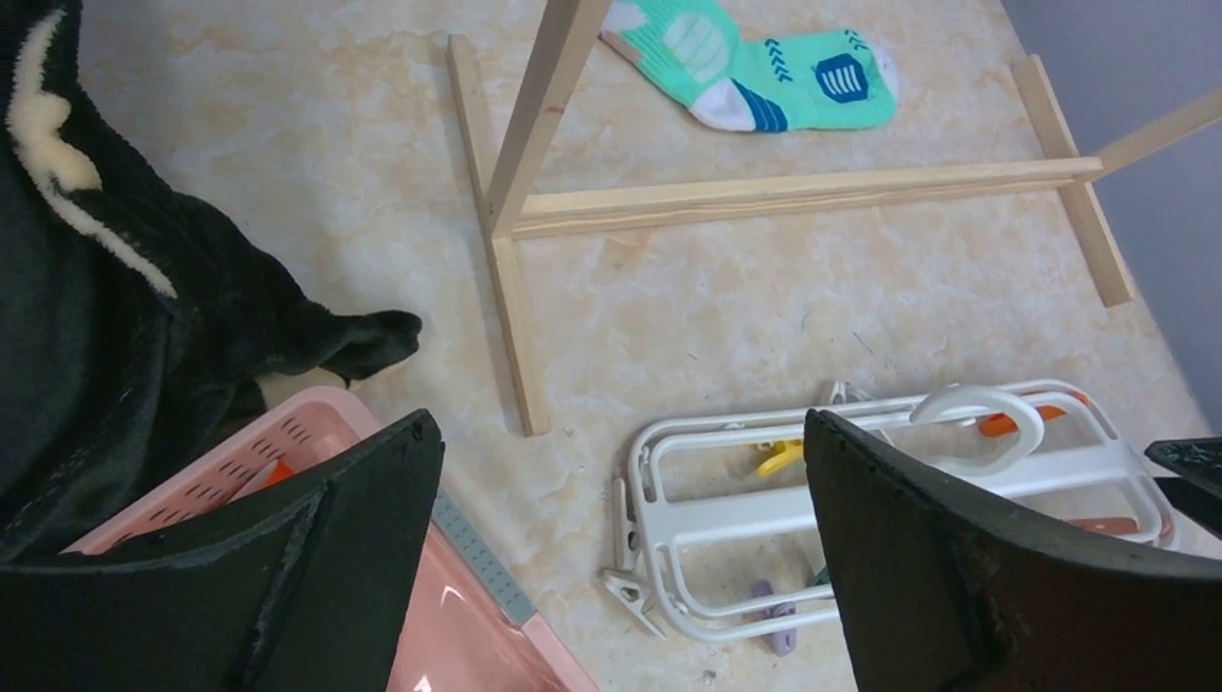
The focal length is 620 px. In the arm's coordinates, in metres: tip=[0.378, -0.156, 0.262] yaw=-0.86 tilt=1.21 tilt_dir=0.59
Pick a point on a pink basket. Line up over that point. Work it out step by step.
Pink basket: pixel (464, 652)
Spot straight below the gripper: (498, 504)
Error right in the picture ≈ -0.014 m
Error up in the picture ≈ -0.080 m
Picture right, in the arm's axes = (cos(yaw), sin(yaw)) = (cos(-0.86), sin(-0.86)) = (0.652, -0.758)
Picture up, in the arm's axes = (-sin(yaw), cos(yaw)) = (0.758, 0.652)
Move = error right * picture right + error up * picture up = -0.014 * (0.652, -0.758) + (-0.080) * (0.758, 0.652) = (-0.070, -0.042) m
Target = tip + move = (0.378, -0.156) + (-0.070, -0.042) = (0.308, -0.198) m
Distance to move = sqrt((-0.070)^2 + (-0.042)^2) = 0.082 m
Already lined up (within 0.02 m)? 0.082 >= 0.02, so no
